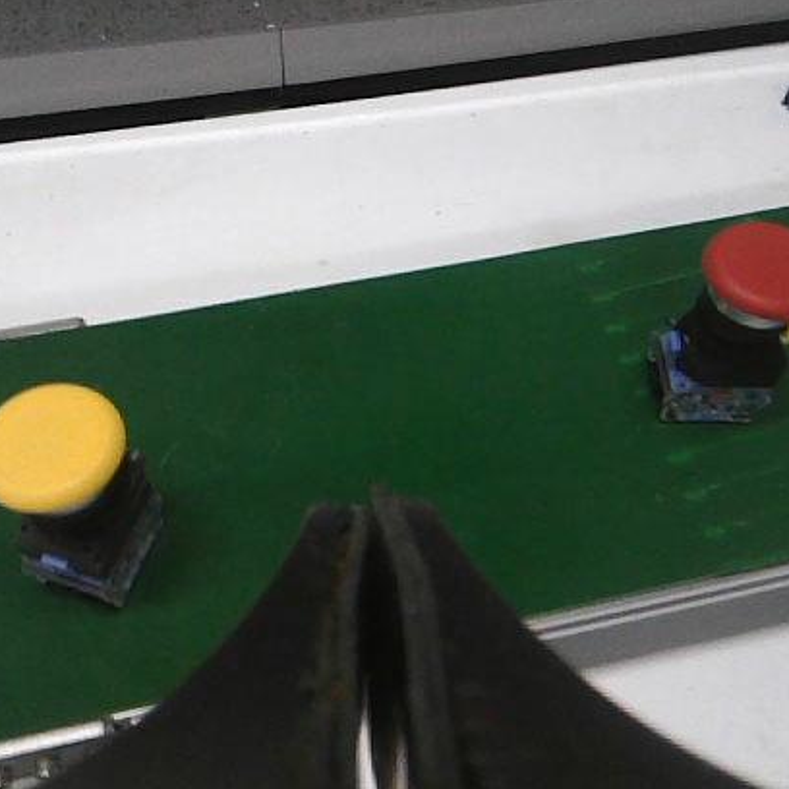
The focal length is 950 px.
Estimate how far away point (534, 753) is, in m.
0.065
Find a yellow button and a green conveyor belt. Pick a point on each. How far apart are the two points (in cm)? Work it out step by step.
Yellow button: pixel (49, 447), depth: about 26.1 cm
Green conveyor belt: pixel (484, 389), depth: about 34.7 cm
Offset in the image plane: about 13.1 cm
Depth offset = 34.7 - 26.1 = 8.6 cm
Distance = sqrt(offset in the image plane^2 + depth offset^2) = sqrt(13.1^2 + 8.6^2) = 15.7 cm
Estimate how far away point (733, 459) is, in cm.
33.0
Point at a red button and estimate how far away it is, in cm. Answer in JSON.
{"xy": [762, 265], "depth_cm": 28.9}
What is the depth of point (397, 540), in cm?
10.4
